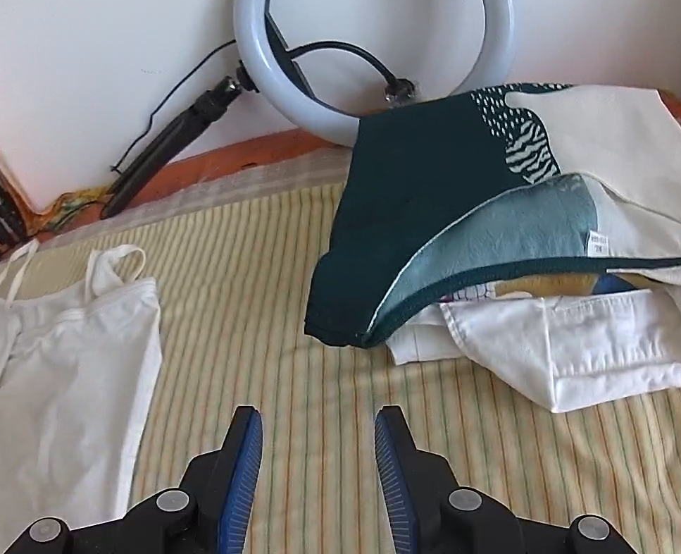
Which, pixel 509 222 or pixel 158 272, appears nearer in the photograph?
pixel 509 222

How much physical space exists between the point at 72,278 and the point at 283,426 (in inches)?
11.35

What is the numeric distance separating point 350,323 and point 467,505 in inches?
4.97

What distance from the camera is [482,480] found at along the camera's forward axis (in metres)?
0.176

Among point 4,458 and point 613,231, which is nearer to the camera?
point 613,231

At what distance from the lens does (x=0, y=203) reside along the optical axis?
43.2cm

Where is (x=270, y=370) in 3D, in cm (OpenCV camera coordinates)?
(-4.0, 5.3, 24.1)

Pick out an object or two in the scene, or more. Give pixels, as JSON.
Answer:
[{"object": "ring light", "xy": [373, 13]}]

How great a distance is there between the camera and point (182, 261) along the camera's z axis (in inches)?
12.86

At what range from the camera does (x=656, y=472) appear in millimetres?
151

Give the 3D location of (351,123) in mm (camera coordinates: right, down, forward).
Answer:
(11, -134, 364)

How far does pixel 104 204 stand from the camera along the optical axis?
0.457 metres

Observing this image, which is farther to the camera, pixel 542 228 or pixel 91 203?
pixel 91 203

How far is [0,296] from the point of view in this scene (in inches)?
15.66

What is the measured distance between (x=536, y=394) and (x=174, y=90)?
42.0 cm

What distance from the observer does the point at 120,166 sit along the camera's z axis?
1.532 ft

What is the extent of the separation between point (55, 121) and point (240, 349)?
1.296 feet

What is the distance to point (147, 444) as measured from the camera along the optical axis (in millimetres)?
226
